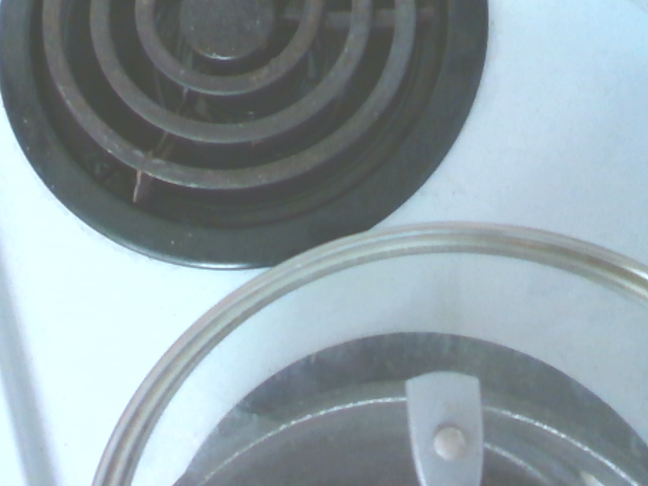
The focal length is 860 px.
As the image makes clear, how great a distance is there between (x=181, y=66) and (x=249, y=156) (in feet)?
0.13

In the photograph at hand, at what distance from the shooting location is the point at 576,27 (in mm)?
317

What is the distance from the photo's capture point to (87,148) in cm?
30.9

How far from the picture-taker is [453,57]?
31.1 centimetres

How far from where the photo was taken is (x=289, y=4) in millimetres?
313

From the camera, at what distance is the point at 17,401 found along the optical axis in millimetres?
302

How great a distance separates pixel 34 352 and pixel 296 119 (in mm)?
125

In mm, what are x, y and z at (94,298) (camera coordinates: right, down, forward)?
(-83, 20, 307)

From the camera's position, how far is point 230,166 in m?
0.30

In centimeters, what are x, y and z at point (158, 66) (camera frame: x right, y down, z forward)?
(-5.8, -6.3, 30.3)

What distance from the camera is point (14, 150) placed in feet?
1.03

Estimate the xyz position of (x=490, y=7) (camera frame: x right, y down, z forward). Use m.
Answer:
(0.060, -0.085, 0.319)

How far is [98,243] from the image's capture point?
1.017 feet

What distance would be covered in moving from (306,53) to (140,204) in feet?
0.26

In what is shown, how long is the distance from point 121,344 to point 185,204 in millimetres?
55

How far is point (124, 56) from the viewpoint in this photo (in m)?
0.31

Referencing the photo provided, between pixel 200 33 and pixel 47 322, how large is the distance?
118 millimetres

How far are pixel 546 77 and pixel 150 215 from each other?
5.90 inches
